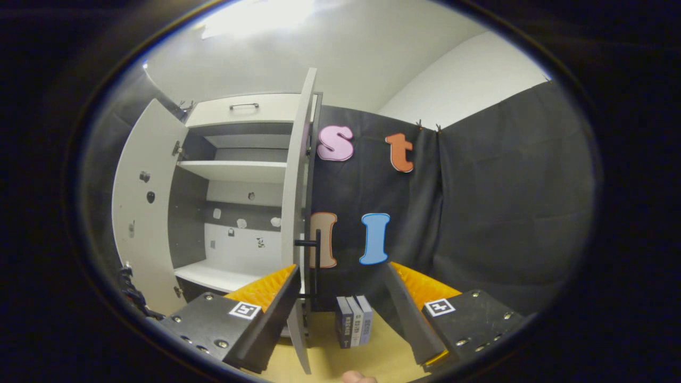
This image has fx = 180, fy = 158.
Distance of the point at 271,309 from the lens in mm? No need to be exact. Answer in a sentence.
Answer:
The distance between the camera and the point at 271,309 comes out to 73 millimeters.
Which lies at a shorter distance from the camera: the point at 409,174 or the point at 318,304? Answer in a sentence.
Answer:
From the camera's viewpoint, the closer of the point at 409,174 and the point at 318,304 is the point at 318,304.
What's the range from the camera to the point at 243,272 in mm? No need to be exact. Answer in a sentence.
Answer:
The point at 243,272 is at a depth of 615 millimeters.
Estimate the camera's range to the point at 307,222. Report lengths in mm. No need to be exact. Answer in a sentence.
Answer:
The distance from the camera to the point at 307,222 is 448 millimeters.
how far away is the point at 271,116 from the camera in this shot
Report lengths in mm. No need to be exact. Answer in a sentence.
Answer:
From the lens, the point at 271,116 is about 490 millimeters away.
